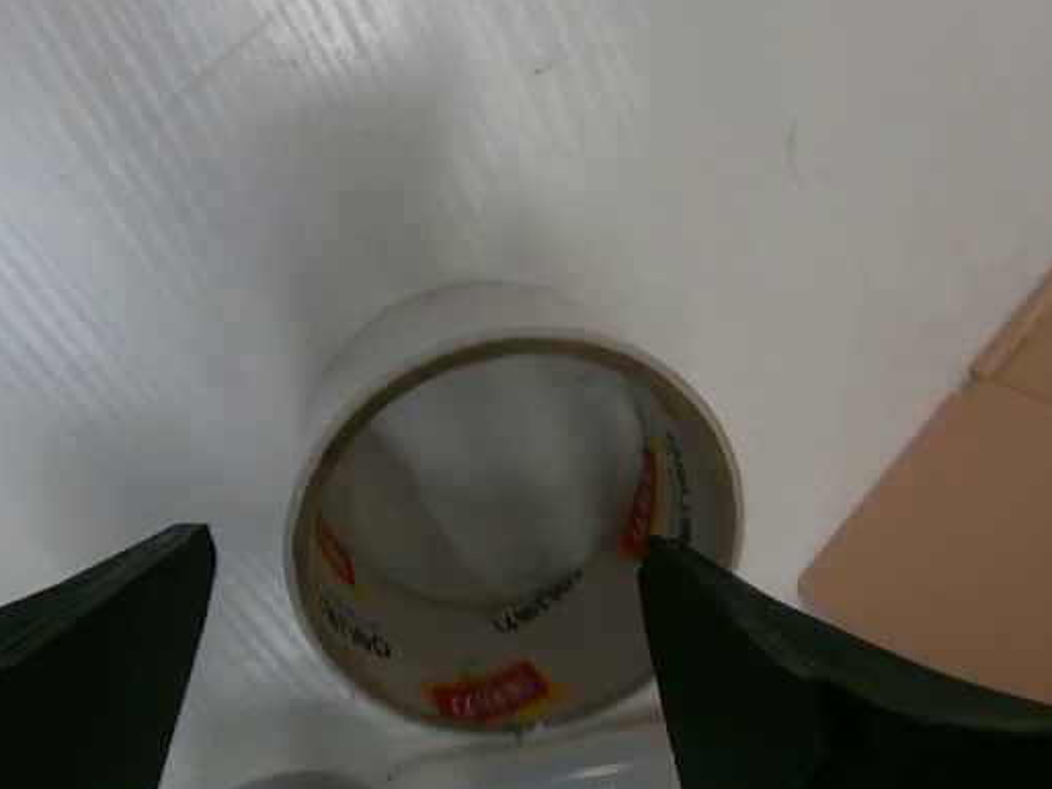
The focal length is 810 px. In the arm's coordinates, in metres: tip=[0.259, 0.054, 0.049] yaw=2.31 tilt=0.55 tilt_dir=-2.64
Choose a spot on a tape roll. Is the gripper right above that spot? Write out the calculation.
Tape roll: at (464, 656)
Where the gripper would land: (402, 473)
Error right in the image ≈ 0.011 m
Error up in the image ≈ -0.033 m
Image right, in the arm's axes = (cos(yaw), sin(yaw)) = (cos(2.31), sin(2.31)) = (-0.674, 0.739)
Image up, in the arm's axes = (-sin(yaw), cos(yaw)) = (-0.739, -0.674)
Move = error right × image right + error up × image up = 0.011 × (-0.674, 0.739) + (-0.033) × (-0.739, -0.674) = (0.017, 0.030) m
Target = tip + move = (0.259, 0.054) + (0.017, 0.030) = (0.276, 0.084) m
Length of the move = √(0.017² + 0.030²) = 0.034 m
Lined up (within 0.02 m)? 0.034 ≥ 0.02, so no
